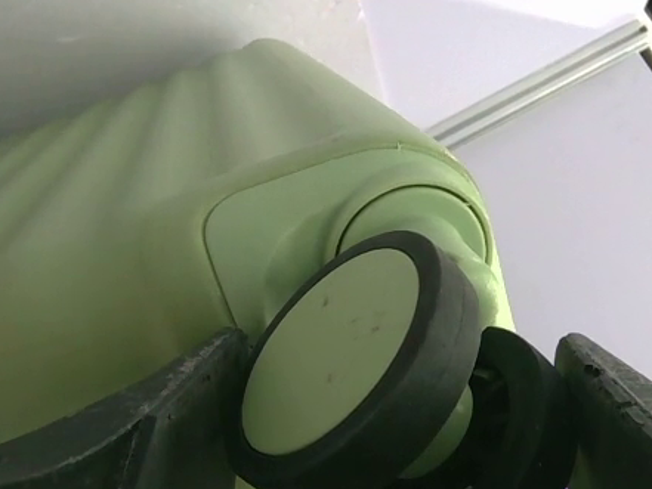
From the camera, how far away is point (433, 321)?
4.37 inches

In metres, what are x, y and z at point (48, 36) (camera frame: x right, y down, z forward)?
(-0.181, -0.137, 0.450)

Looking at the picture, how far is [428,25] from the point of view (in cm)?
64.3

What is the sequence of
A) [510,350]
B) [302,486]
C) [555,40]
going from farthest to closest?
1. [555,40]
2. [510,350]
3. [302,486]

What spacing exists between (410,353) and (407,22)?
1.872ft

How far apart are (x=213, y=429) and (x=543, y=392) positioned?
0.062 metres

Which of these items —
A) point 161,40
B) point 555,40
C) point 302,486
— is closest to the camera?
point 302,486

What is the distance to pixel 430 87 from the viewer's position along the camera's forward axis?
0.754 meters

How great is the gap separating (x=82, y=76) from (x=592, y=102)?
0.645 m

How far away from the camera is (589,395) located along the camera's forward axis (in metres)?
0.107

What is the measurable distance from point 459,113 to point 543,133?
0.394 feet

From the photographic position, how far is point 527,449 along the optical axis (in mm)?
107

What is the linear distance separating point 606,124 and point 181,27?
1.930 ft

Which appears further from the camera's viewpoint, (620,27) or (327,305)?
(620,27)

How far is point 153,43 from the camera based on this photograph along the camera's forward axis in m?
0.498

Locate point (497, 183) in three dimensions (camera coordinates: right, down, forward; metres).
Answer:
(0.231, -0.081, 0.839)

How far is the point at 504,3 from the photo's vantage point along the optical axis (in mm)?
667

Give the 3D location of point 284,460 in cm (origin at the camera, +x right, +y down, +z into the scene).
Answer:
(-0.7, 3.6, 10.8)

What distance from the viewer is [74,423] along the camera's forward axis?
0.306ft

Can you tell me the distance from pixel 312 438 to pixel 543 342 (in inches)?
28.66

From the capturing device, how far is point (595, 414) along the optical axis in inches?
4.06

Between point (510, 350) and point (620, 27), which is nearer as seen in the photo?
point (510, 350)
